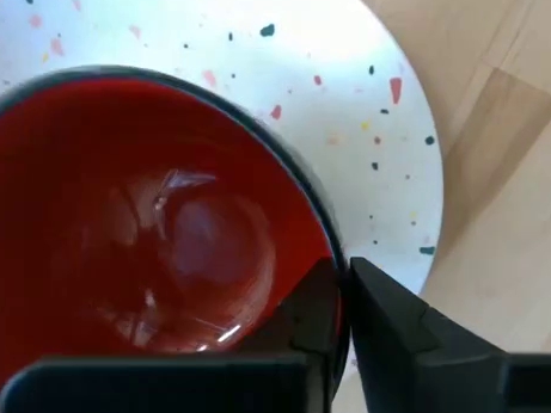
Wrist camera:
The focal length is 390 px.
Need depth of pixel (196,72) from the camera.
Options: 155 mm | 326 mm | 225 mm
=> 155 mm
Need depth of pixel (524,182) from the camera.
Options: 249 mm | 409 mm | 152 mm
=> 152 mm
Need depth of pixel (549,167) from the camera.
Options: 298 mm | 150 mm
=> 150 mm
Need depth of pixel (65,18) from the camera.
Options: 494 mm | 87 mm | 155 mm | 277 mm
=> 155 mm
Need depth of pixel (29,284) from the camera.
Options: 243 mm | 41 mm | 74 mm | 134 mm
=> 134 mm
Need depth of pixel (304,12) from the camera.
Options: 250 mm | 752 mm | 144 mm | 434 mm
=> 144 mm
